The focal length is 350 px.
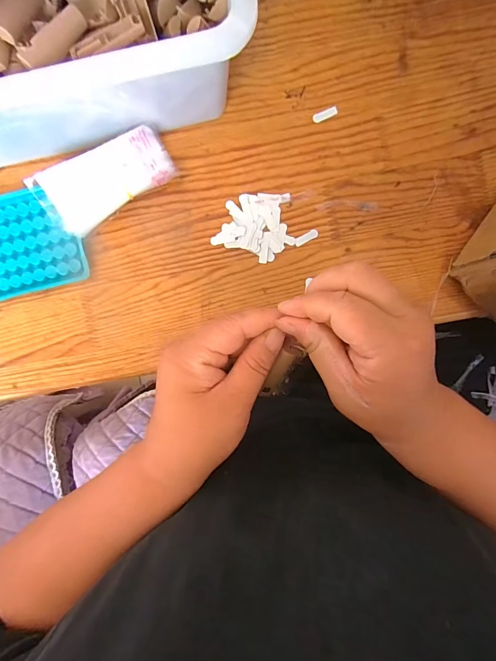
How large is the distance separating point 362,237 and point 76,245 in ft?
0.86

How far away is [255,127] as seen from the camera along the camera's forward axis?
12.55 inches

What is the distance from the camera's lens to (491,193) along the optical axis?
31.0 centimetres

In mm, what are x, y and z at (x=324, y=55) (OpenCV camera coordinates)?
(68, -246, 314)

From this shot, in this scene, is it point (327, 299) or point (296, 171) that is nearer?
point (327, 299)

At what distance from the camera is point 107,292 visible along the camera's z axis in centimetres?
33.1

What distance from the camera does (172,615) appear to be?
166 mm

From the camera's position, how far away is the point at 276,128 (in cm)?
31.8

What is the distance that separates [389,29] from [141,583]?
45.9 centimetres

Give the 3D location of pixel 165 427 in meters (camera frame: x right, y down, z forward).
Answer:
(-0.050, 0.059, 0.211)

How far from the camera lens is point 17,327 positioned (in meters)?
0.33

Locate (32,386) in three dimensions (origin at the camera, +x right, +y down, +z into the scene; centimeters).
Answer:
(-20.6, 5.3, 33.5)

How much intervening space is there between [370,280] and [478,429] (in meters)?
0.13

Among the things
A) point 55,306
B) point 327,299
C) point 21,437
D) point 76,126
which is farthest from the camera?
point 21,437

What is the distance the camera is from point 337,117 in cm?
31.6

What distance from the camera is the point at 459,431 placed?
223 mm

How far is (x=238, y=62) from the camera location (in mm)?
316

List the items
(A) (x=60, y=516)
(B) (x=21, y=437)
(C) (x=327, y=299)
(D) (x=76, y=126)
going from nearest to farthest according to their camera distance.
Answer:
(C) (x=327, y=299) < (A) (x=60, y=516) < (D) (x=76, y=126) < (B) (x=21, y=437)

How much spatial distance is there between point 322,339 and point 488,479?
5.49 inches

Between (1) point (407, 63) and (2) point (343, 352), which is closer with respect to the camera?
(2) point (343, 352)

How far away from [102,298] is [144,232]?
73mm

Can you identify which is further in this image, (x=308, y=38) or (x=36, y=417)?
(x=36, y=417)

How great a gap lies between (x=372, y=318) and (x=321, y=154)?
7.98 inches
